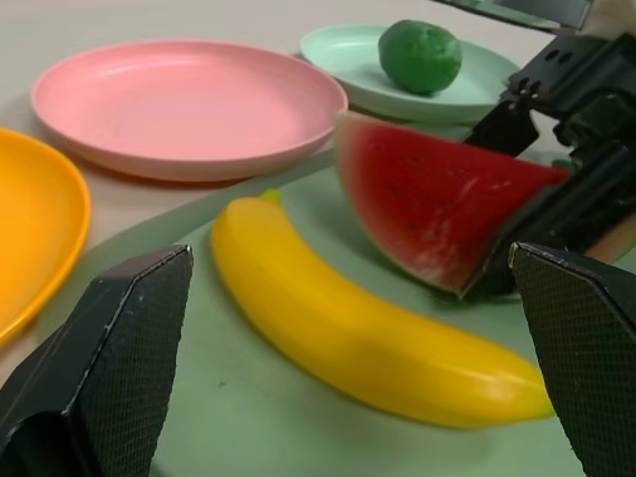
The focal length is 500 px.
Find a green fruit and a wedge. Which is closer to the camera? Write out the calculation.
Green fruit: at (419, 57), depth: about 37.7 cm
Wedge: at (434, 210), depth: about 19.0 cm
Comparison: 19.0 < 37.7
Closer to the camera: wedge
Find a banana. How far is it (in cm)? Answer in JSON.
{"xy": [371, 335], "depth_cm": 15.8}
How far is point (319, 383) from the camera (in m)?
0.17
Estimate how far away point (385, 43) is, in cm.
39.4
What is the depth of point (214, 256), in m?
0.20
